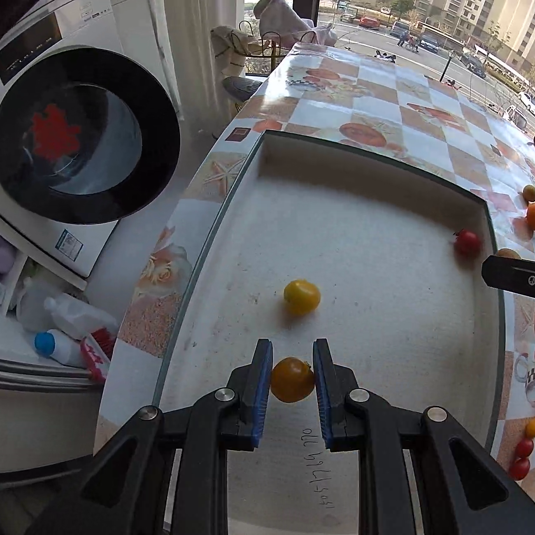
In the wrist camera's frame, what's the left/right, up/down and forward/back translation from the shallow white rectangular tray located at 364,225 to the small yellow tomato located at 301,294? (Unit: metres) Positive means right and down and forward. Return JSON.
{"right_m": -0.05, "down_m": 0.05, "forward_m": -0.04}

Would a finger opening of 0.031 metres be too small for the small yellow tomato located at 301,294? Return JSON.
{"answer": false}

